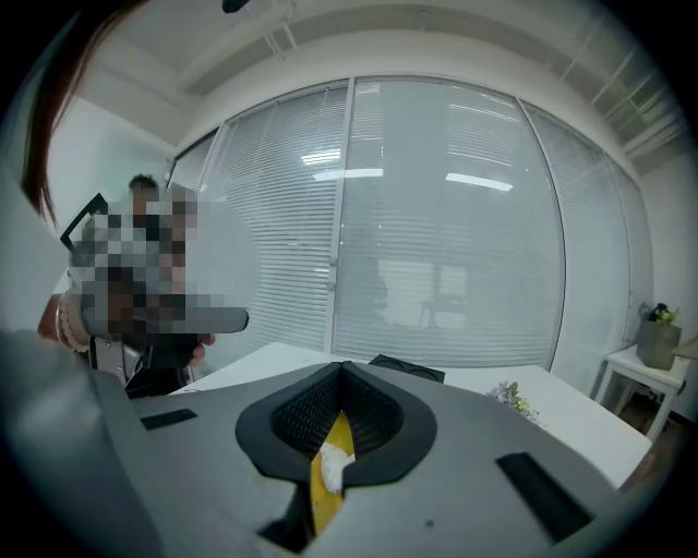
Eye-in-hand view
Prompt: Please estimate how far pixel (436, 316) lies from pixel (375, 353).
A. 18.6cm
B. 26.6cm
Response: B.

Prompt: Quick one: depth of pixel (329, 161)?
A. 40.4cm
B. 64.9cm
Response: B.

Prompt: Work out how far pixel (430, 232) is from pixel (329, 161).
A. 53.3cm
B. 108.6cm
Response: A.

Prompt: What distance is pixel (467, 282) from the camera at?
A. 25.7cm
B. 52.1cm
Response: B.

